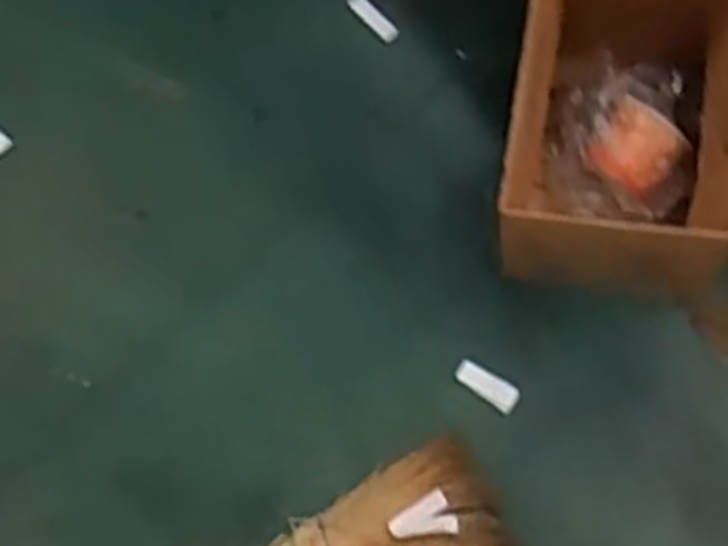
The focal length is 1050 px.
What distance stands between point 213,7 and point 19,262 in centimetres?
49.5

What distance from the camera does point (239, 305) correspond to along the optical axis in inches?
58.77

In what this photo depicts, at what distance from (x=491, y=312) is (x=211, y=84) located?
53.0cm

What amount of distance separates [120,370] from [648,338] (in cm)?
72.0

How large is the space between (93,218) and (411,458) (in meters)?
0.576

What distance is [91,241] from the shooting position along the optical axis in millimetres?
1541

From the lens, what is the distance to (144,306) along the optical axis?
4.944ft

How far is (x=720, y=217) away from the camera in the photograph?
1125mm

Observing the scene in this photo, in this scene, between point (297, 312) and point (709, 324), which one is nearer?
point (709, 324)

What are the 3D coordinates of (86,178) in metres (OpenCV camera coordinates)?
(-0.399, -0.137, 1.573)

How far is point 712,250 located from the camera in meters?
1.191

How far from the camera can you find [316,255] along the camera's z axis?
4.901 feet

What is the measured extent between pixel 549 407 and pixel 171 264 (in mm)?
560

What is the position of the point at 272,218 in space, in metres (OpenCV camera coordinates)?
(-0.127, -0.077, 1.501)

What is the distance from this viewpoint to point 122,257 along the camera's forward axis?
5.001 ft

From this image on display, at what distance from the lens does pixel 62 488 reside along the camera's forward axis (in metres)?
1.475

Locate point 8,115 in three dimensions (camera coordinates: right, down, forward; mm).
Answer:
(-526, -236, 1634)

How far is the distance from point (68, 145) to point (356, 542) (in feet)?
2.353

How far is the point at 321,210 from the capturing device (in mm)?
1499

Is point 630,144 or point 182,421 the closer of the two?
point 630,144
